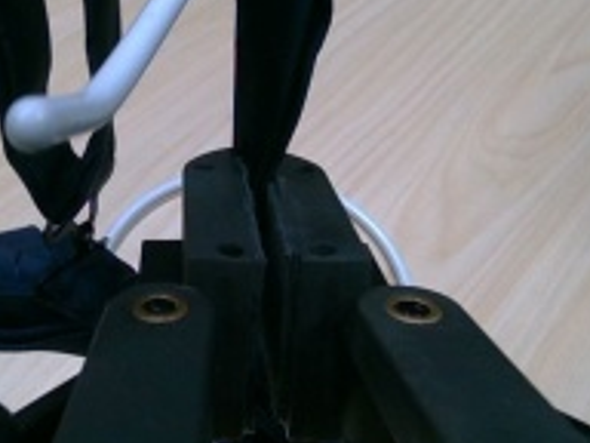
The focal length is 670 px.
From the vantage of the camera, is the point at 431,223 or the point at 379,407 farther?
the point at 431,223

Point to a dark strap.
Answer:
[281, 41]

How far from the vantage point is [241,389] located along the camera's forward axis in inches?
3.38

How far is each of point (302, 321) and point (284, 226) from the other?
15 millimetres

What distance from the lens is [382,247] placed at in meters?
0.304

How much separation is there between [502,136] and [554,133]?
29mm

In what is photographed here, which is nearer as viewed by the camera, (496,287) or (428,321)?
(428,321)

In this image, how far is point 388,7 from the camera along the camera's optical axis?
0.420 m

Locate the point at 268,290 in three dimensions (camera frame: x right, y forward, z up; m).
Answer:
(-0.004, 0.096, -0.010)

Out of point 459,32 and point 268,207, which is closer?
point 268,207

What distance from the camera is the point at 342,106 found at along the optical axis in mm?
362

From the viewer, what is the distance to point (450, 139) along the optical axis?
0.357 metres

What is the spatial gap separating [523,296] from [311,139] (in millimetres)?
123

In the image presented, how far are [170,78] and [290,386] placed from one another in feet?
0.982

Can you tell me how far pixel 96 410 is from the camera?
6.0cm

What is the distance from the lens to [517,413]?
0.064 m

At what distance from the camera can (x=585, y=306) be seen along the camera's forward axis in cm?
30.6

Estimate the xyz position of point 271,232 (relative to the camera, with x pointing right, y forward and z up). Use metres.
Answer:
(-0.004, 0.097, -0.002)
